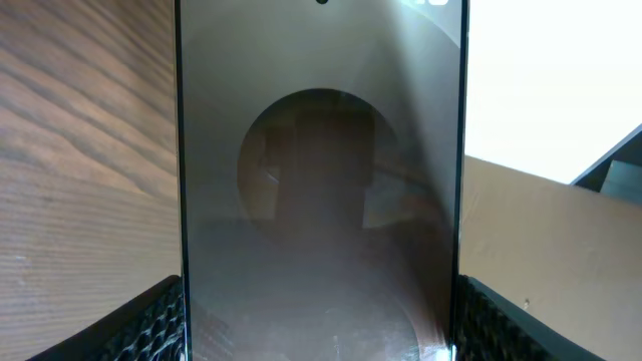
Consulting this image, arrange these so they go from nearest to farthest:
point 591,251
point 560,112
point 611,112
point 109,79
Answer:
1. point 109,79
2. point 611,112
3. point 560,112
4. point 591,251

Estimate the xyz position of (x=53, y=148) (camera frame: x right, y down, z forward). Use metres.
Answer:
(-0.147, -0.017, 0.176)

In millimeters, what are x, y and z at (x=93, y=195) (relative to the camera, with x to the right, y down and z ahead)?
(-144, 9, 203)

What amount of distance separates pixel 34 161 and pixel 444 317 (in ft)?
0.689

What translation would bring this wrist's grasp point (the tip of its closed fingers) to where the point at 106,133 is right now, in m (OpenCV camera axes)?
(-0.131, -0.062, 0.102)

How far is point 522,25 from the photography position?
0.403m

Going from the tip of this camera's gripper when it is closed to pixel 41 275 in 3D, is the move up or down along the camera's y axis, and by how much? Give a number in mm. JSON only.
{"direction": "down", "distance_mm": 23}

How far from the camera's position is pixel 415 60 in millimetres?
84

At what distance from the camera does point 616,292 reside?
2.195 ft

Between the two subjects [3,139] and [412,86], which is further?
[3,139]

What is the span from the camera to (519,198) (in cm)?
79.4

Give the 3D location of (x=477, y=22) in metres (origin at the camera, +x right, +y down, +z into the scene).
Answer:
(0.206, -0.211, 0.431)

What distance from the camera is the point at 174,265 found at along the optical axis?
0.930 ft

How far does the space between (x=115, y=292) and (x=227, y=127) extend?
227 millimetres

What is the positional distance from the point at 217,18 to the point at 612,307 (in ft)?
2.967

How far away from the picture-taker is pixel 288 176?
0.087 m

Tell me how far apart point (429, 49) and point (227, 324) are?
9.3cm

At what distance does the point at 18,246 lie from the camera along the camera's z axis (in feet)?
0.587

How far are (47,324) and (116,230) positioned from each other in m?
0.070

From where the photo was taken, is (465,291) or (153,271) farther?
(153,271)

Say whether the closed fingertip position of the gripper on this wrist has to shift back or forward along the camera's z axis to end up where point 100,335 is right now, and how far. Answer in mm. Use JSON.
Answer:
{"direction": "back", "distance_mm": 33}

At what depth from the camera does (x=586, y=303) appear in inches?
26.87

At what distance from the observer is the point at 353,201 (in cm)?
8.9

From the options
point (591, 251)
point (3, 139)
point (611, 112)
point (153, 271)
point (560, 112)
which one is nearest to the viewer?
point (3, 139)

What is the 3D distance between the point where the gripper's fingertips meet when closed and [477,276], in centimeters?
79.9

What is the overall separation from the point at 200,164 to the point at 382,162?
1.90 inches

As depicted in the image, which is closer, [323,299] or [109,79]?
[323,299]
